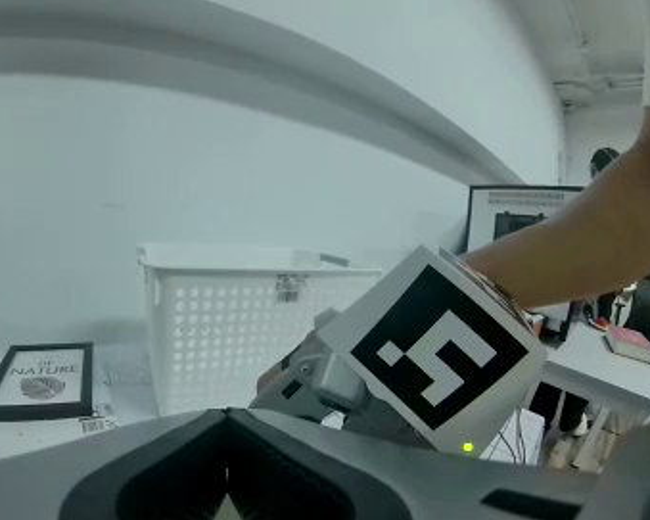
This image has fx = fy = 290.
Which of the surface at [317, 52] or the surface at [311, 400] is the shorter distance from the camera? surface at [311, 400]
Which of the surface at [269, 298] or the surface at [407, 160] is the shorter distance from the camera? surface at [269, 298]
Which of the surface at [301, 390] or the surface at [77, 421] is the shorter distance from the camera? surface at [301, 390]
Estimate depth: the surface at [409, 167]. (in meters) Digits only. 1.202
